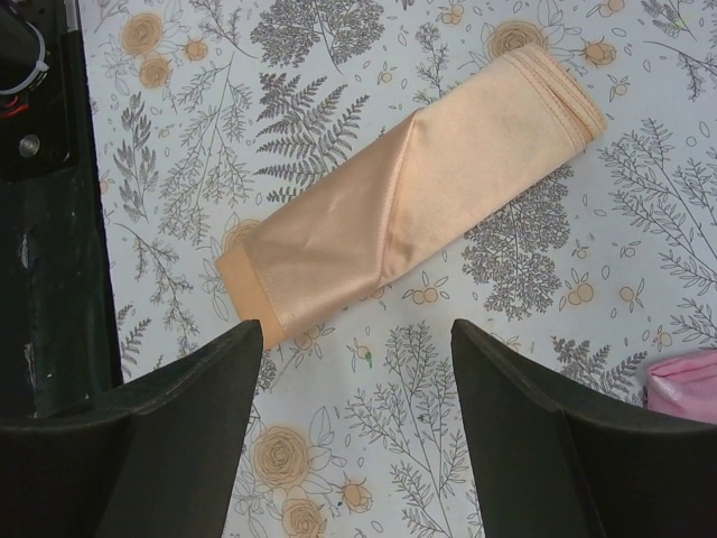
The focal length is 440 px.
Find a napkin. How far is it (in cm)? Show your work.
Location: (468, 151)
Edges: (238, 313), (572, 79)
Size in pixels = √((572 - 238)² + (313 - 79)²) = 408 px
Real size ≈ 25.1 cm
Depth = focal length · real size / size in pixels = 440 · 25.1 / 408 = 27.1 cm
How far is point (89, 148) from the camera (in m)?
0.359
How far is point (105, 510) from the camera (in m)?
0.063
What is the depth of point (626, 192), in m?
0.280
